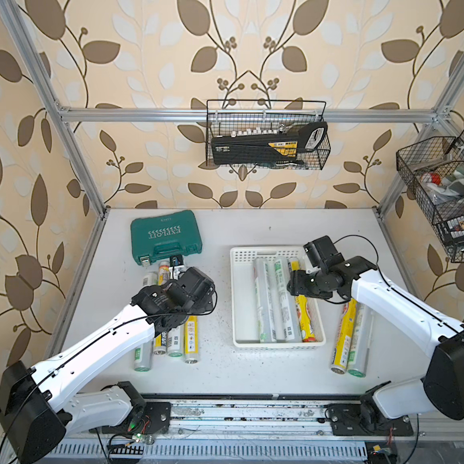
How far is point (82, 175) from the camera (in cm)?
112.0
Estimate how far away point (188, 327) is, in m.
0.876
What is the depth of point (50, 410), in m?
0.389
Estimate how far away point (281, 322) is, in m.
0.909
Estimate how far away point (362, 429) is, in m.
0.734
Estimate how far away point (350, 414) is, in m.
0.755
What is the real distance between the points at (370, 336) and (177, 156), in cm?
85.1
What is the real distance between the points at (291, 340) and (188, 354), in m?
0.298
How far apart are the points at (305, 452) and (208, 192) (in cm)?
89.5
